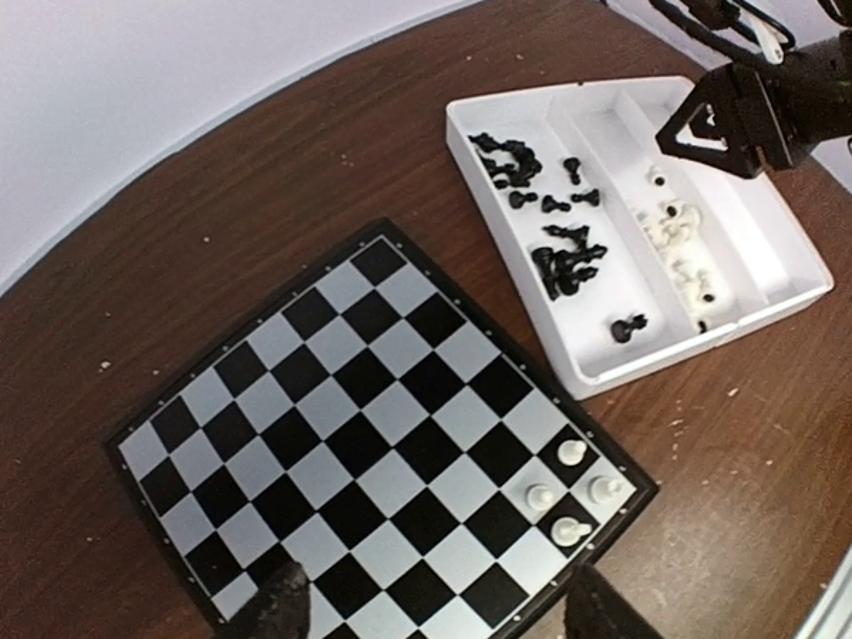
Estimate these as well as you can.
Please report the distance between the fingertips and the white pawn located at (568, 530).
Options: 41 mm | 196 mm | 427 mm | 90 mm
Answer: 196 mm
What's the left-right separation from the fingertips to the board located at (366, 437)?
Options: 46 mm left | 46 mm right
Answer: 46 mm left
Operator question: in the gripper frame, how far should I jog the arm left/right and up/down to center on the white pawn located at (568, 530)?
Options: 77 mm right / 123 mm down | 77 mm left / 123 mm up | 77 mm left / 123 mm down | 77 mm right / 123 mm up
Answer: 77 mm right / 123 mm down
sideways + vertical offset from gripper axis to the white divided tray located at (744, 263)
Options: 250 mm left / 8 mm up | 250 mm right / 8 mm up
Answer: 250 mm right / 8 mm up
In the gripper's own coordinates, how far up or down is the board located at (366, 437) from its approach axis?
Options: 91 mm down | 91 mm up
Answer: 91 mm down
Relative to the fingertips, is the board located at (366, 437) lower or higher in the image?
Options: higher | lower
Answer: higher
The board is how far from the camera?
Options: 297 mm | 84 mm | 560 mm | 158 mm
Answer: 297 mm
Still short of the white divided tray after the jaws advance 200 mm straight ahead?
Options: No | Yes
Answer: Yes
